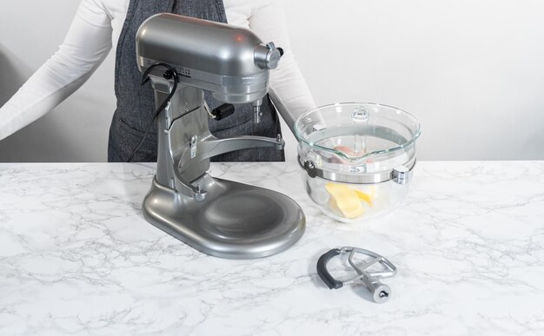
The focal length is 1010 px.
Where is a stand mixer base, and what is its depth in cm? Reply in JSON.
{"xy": [228, 219], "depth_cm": 191.3}
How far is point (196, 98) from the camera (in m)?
1.947
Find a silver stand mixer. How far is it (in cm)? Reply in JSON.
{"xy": [195, 144], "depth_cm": 197.7}
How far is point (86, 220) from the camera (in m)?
1.980
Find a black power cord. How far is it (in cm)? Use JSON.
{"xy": [164, 103], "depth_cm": 188.0}
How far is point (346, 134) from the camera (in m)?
2.006
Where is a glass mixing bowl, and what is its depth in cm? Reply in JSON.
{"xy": [356, 158], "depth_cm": 184.6}
